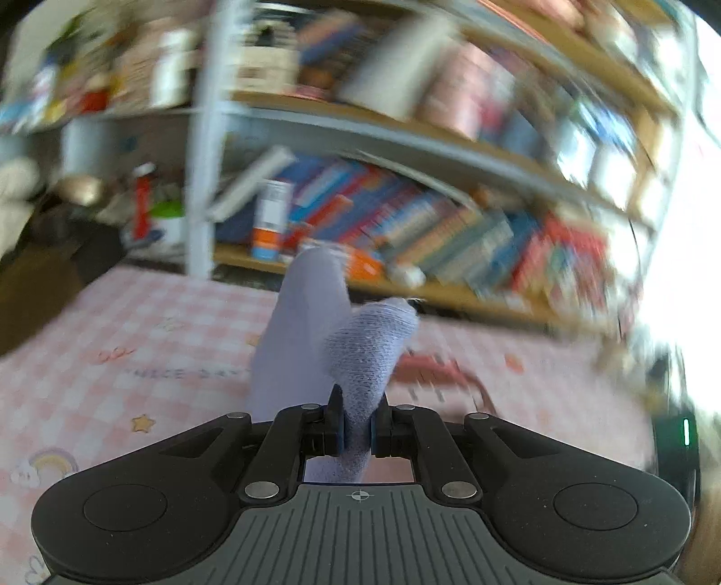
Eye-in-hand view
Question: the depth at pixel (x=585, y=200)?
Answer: Roughly 553 mm.

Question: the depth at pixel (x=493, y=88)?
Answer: Roughly 450 mm.

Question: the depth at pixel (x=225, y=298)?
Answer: Roughly 513 mm.

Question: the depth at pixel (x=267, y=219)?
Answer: Roughly 547 mm.

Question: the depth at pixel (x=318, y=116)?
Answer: Roughly 553 mm.

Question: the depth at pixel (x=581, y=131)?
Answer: Roughly 433 mm.

